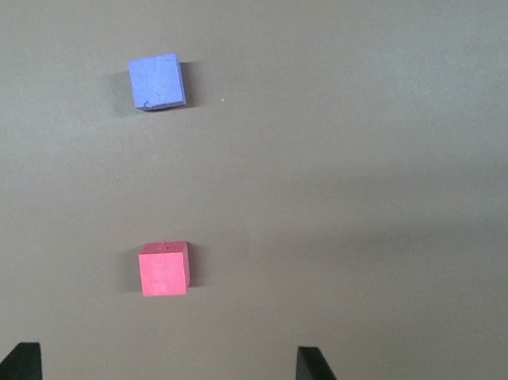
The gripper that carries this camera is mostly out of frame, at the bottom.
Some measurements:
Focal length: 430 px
how far is the purple-blue cube near <156, 79> away from the gripper tips
Tell me briefly.
0.434 metres.

Need the left-right offset of the pinkish-red cube near <164, 259> wrt the fingertips. Tell me briefly.
Best guess: 0.032 metres left.

What is the distance between the camera and the pinkish-red cube near <164, 259>? Answer in a sentence.
Its depth is about 0.568 metres.

